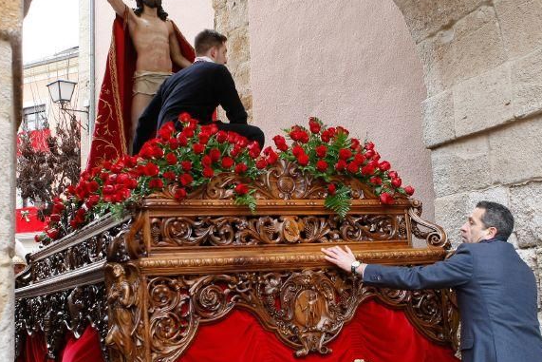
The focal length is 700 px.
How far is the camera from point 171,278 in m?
2.58

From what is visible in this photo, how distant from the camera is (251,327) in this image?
2.75 meters

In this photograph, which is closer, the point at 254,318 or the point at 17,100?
the point at 17,100

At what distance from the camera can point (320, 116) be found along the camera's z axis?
579cm

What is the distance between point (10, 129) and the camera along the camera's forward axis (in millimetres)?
1667

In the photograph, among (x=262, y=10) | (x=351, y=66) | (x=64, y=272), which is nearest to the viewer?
(x=64, y=272)

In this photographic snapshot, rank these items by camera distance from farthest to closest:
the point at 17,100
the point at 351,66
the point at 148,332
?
the point at 351,66 → the point at 148,332 → the point at 17,100

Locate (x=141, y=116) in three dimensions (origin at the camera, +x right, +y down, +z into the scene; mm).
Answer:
(-756, -378, 4071)

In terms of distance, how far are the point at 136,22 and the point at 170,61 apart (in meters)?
0.34

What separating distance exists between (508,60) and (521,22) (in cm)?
20

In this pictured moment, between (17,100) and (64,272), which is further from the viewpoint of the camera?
(64,272)

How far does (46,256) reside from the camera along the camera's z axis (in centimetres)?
385

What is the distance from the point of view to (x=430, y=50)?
4049 mm

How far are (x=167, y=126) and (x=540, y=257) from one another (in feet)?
6.07

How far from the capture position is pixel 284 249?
2871mm

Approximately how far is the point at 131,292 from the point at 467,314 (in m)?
1.39

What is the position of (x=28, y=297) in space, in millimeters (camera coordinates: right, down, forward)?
(-1329, 641, 3811)

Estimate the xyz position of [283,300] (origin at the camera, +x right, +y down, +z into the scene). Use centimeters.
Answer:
(5, 48, 281)

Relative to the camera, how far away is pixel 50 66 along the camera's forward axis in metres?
18.6

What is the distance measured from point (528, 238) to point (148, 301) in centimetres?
192

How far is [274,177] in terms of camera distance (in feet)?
9.81

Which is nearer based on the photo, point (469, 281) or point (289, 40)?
point (469, 281)

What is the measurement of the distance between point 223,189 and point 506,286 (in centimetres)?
122
